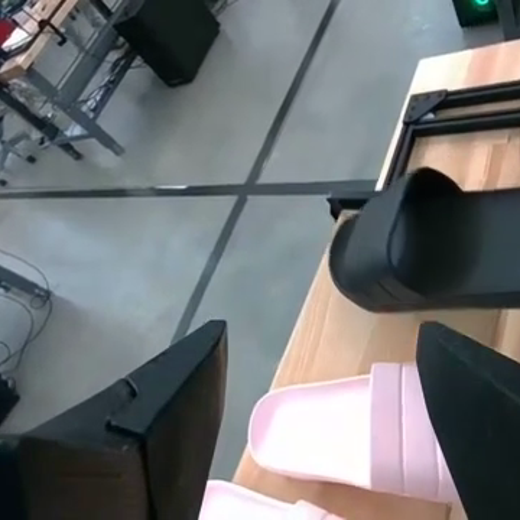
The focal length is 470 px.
gripper advance to level with the pink slide at (341, 431): 24.3 centimetres
fingertips → the black slide at (441, 247): 23.0 centimetres
the pink slide at (341, 431) left/right of gripper: Right
